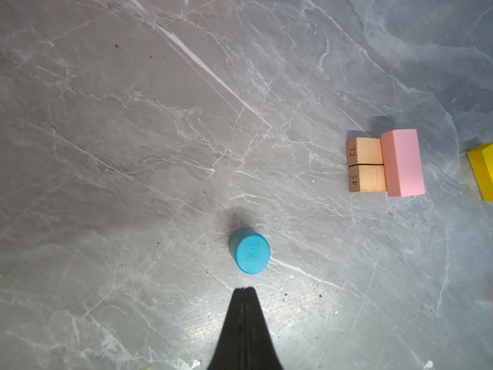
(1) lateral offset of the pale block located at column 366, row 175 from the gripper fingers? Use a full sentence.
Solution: Compared with the fingertips, the pale block located at column 366, row 175 sits off to the side by 12.2 cm right.
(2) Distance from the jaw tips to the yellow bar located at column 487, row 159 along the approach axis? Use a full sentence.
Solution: To be level with the yellow bar located at column 487, row 159, the gripper must still advance 16.1 cm.
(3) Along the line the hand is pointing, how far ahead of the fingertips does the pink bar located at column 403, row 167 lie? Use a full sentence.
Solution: The fingertips would draw even with the pink bar located at column 403, row 167 after a forward move of 11.8 cm.
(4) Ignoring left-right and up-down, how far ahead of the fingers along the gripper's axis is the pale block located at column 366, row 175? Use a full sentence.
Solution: The axial distance from the jaws to the pale block located at column 366, row 175 is 12.3 cm.
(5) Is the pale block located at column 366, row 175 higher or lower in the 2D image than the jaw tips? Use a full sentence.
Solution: In the 2D image, the pale block located at column 366, row 175 appears higher than the jaw tips.
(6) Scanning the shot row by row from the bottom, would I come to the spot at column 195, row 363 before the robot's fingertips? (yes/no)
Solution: Yes.
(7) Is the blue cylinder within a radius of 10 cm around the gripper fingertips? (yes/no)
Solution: Yes
